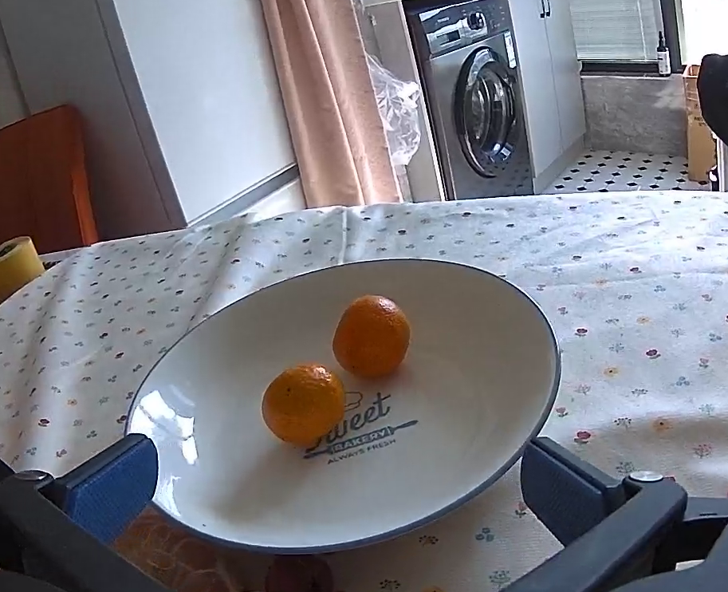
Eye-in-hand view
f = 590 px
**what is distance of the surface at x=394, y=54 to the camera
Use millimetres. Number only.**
1579

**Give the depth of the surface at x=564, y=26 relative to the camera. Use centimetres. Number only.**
236.4

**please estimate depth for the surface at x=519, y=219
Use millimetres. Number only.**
467

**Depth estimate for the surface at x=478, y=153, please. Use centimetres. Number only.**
188.7

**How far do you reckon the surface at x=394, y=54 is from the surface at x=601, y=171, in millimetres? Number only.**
1292

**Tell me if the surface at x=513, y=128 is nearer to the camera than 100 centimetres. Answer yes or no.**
no

